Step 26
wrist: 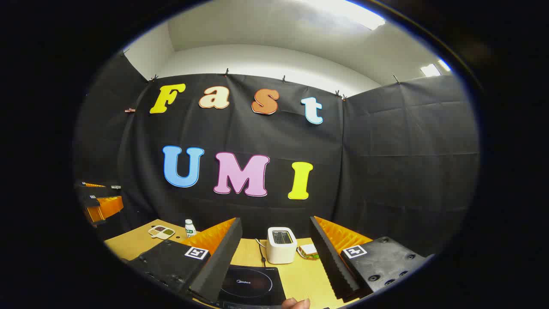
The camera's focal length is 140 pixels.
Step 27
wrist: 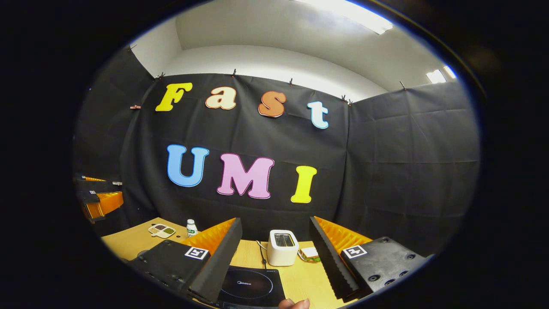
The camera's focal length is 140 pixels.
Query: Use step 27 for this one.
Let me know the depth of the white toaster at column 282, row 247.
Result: Looks like 48.1 cm.
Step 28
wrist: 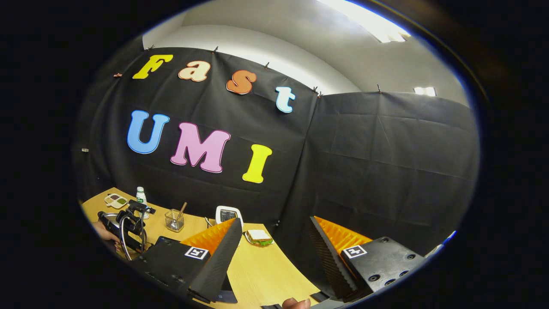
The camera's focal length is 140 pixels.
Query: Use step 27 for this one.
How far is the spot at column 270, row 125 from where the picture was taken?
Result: 103.4 cm or so.
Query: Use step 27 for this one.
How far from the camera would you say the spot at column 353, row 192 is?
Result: Somewhere near 95.1 cm.
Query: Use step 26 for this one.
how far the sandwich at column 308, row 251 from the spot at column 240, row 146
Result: Straight line: 86.7 cm.
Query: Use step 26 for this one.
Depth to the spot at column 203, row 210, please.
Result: 85.2 cm from the camera.
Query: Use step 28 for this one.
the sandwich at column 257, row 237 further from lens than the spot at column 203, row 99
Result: Nope
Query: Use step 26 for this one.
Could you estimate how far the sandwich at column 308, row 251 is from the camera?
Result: It's about 54.1 cm away.
